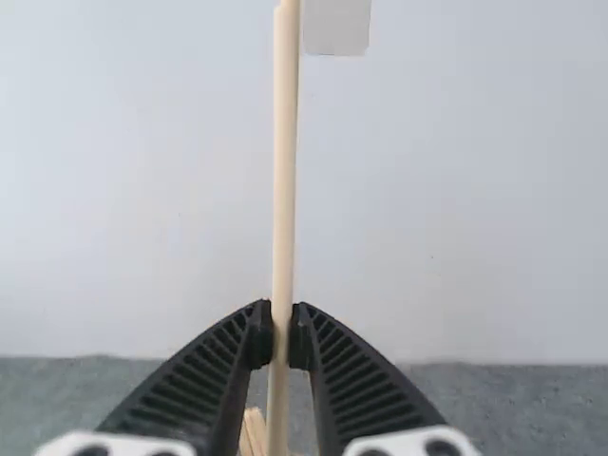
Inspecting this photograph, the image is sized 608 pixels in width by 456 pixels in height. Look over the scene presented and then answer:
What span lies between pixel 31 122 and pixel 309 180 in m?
0.28

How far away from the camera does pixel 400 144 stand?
40.5 centimetres

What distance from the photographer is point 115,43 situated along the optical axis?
0.38 m

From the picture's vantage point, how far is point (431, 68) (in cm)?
36.9

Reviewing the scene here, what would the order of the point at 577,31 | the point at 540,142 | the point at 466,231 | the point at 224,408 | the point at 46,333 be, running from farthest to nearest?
the point at 46,333
the point at 466,231
the point at 540,142
the point at 577,31
the point at 224,408

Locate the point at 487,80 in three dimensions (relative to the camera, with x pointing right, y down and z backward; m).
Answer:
(0.150, -0.127, -0.370)

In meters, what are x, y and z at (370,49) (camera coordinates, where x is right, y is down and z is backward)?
(0.049, -0.152, -0.366)

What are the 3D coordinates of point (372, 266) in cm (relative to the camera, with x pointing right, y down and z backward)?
(6.6, 4.2, -47.3)

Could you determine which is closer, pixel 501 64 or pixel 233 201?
pixel 501 64

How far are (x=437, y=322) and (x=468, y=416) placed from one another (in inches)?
4.41

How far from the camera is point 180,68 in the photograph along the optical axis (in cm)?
38.6

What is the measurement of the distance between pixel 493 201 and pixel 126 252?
40.3 cm

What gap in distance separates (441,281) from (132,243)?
350 mm

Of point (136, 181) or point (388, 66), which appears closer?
point (388, 66)

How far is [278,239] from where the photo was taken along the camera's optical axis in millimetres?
128

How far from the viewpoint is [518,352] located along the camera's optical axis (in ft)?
1.61

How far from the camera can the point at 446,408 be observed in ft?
1.39

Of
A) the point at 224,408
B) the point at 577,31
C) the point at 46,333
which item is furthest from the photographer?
the point at 46,333

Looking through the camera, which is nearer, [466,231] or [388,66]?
[388,66]

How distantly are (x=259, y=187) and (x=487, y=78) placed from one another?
0.23m

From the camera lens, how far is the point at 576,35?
347mm

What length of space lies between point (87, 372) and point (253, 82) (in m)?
0.37

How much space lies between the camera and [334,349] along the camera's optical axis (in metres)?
0.10
